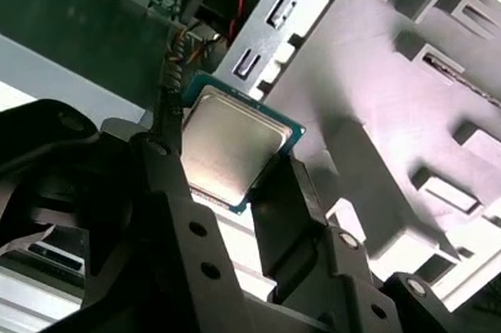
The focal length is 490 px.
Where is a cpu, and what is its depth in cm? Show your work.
Position in the image: (234, 142)
Opposite edges: (200, 191), (251, 99)
Size in the image = √((251 - 200)² + (191 - 99)²) = 105 px
Real size ≈ 3.3 cm
Distance = focal length · real size / size in the image = 490 · 3.3 / 105 = 15.4 cm
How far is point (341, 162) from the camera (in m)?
0.356
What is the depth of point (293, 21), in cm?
17.1
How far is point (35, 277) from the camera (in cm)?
35.4
